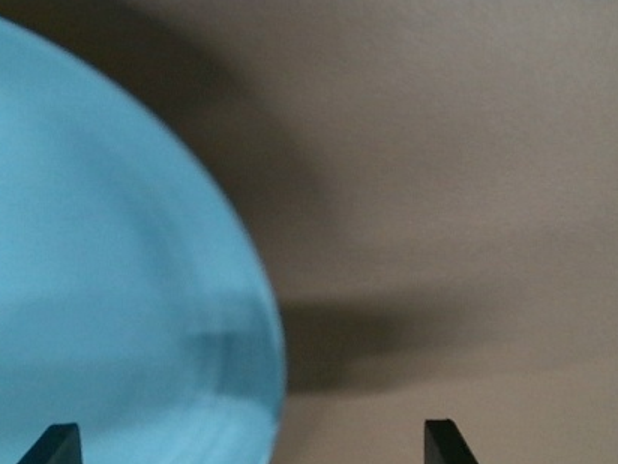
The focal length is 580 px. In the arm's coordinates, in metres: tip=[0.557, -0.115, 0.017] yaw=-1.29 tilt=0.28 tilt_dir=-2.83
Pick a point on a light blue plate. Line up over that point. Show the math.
Light blue plate: pixel (27, 260)
Where the gripper would land: (256, 404)
Error right in the image ≈ -0.064 m
Error up in the image ≈ 0.044 m
Image right, in the arm's axes = (cos(yaw), sin(yaw)) = (cos(-1.29), sin(-1.29)) = (0.277, -0.961)
Image up, in the arm's axes = (-sin(yaw), cos(yaw)) = (0.961, 0.277)
Move = error right · image right + error up · image up = -0.064 · (0.277, -0.961) + 0.044 · (0.961, 0.277) = (0.025, 0.074) m
Target = tip + move = (0.557, -0.115) + (0.025, 0.074) = (0.582, -0.041) m
Distance to move = √(0.025² + 0.074²) = 0.078 m
Lined up before the move (within 0.02 m)? 0.078 ≥ 0.02, so no
